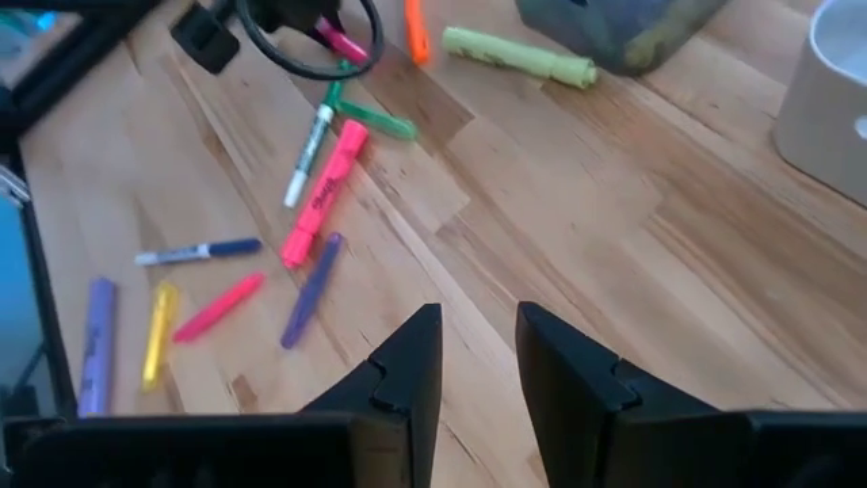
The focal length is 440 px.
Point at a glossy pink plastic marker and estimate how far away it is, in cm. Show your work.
Pixel: (354, 134)
Opposite edges: (287, 266), (359, 123)
Span in pixels = √((359 - 287)² + (266 - 123)²) = 160 px
Physical span ≈ 12.2 cm
Depth = focal length · physical span / span in pixels = 440 · 12.2 / 160 = 33.5 cm
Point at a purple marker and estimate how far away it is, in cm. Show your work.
Pixel: (314, 286)
Opposite edges: (287, 347), (336, 234)
Span in pixels = √((336 - 287)² + (347 - 234)²) = 123 px
Physical span ≈ 8.8 cm
Depth = focal length · physical span / span in pixels = 440 · 8.8 / 123 = 31.5 cm
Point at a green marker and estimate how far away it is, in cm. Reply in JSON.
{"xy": [393, 126], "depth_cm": 34.0}
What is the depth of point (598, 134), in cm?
28.5
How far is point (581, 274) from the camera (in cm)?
26.1
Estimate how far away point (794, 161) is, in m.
0.23
